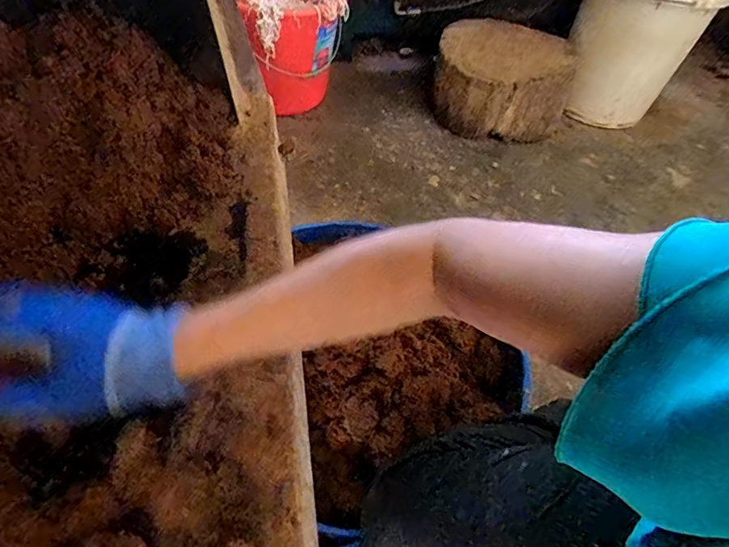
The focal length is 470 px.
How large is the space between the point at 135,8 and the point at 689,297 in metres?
0.564

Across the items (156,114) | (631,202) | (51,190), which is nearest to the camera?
(51,190)

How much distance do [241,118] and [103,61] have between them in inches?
6.65

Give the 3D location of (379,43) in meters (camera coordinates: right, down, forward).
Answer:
(0.041, -0.685, 1.402)

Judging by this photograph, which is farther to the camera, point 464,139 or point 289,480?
point 464,139

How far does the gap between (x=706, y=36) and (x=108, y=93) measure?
1.279 m

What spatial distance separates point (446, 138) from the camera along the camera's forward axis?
1187mm

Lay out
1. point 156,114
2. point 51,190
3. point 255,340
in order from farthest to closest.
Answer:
1. point 156,114
2. point 51,190
3. point 255,340

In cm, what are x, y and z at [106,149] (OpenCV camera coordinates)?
(-27.6, -13.2, 48.6)

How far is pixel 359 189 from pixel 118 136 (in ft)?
1.974

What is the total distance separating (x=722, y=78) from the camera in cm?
139.3

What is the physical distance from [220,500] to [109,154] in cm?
37.0

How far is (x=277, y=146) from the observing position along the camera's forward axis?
602mm

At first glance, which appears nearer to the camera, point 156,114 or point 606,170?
point 156,114

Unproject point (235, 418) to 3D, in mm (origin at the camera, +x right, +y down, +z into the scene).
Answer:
(-102, 114, 367)

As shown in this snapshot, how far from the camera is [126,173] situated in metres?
0.490

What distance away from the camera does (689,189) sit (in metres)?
1.058

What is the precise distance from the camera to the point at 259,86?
0.627 metres

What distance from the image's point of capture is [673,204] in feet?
3.563

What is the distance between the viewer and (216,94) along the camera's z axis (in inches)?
22.15

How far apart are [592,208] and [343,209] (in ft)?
1.874

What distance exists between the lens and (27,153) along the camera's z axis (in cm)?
46.0

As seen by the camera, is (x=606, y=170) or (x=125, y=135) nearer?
(x=125, y=135)
